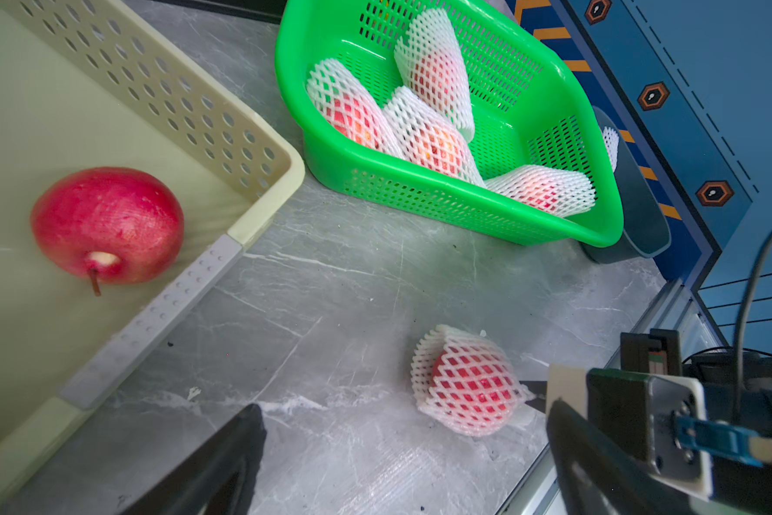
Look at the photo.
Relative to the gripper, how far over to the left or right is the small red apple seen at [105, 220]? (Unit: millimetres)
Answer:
149 millimetres to the left
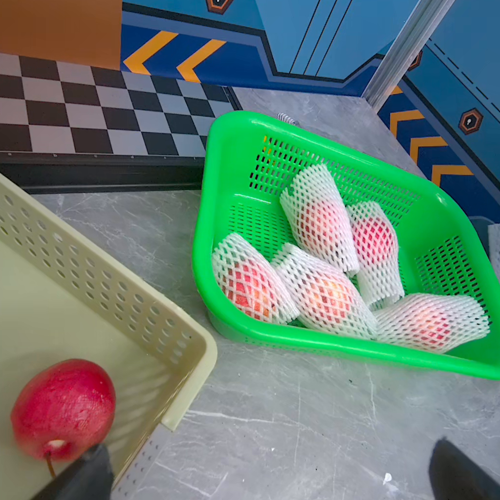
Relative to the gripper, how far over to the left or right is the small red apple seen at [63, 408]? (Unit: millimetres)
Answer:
130 millimetres to the left
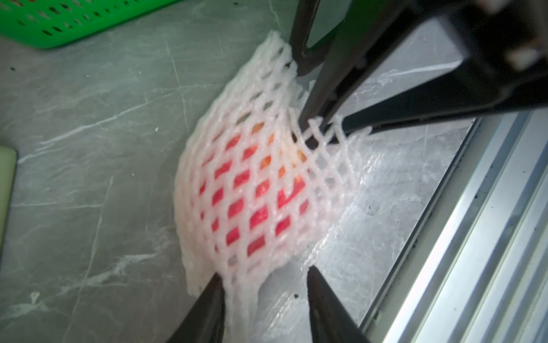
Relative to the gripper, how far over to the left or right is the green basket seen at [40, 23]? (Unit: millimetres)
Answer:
155 millimetres to the left
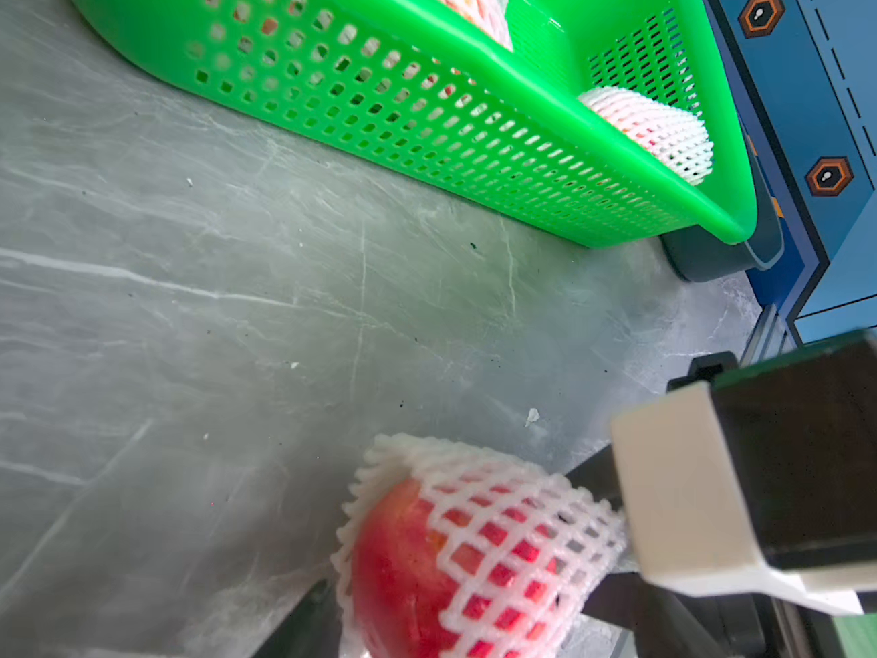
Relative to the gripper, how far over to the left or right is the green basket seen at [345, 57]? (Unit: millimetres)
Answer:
47 millimetres to the left
